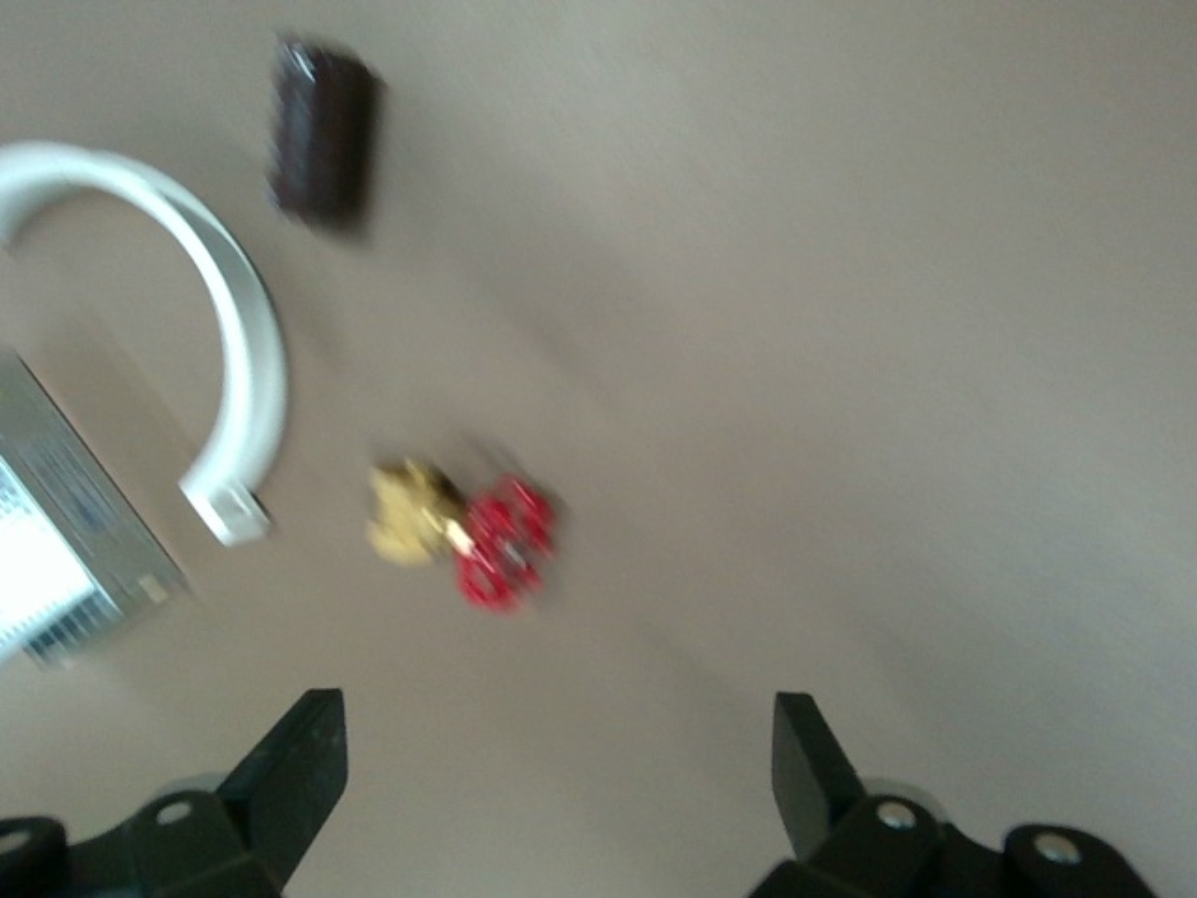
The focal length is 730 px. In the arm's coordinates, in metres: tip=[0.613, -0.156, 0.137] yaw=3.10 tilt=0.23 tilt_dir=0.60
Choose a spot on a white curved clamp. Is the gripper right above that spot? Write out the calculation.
White curved clamp: pixel (40, 173)
Going straight down, the gripper lands at: (642, 530)
Error right in the image: about -0.245 m
Error up in the image: about 0.151 m
Image right, in the arm's axes = (cos(yaw), sin(yaw)) = (cos(3.10), sin(3.10)) = (-0.999, 0.042)
Image up, in the arm's axes = (-sin(yaw), cos(yaw)) = (-0.042, -0.999)
Move = error right * image right + error up * image up = -0.245 * (-0.999, 0.042) + 0.151 * (-0.042, -0.999) = (0.238, -0.161) m
New position = tip + move = (0.613, -0.156) + (0.238, -0.161) = (0.851, -0.317) m
Distance to move = sqrt(0.238^2 + (-0.161)^2) = 0.287 m
Lined up (within 0.02 m)? 0.287 >= 0.02, so no
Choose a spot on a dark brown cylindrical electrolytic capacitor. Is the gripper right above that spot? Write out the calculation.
Dark brown cylindrical electrolytic capacitor: pixel (326, 88)
Going straight down, the gripper lands at: (642, 530)
Error right in the image: about -0.110 m
Error up in the image: about 0.172 m
Image right, in the arm's axes = (cos(yaw), sin(yaw)) = (cos(3.10), sin(3.10)) = (-0.999, 0.042)
Image up, in the arm's axes = (-sin(yaw), cos(yaw)) = (-0.042, -0.999)
Move = error right * image right + error up * image up = -0.110 * (-0.999, 0.042) + 0.172 * (-0.042, -0.999) = (0.103, -0.176) m
New position = tip + move = (0.613, -0.156) + (0.103, -0.176) = (0.716, -0.332) m
Distance to move = sqrt(0.103^2 + (-0.176)^2) = 0.204 m
Lined up (within 0.02 m)? 0.204 >= 0.02, so no
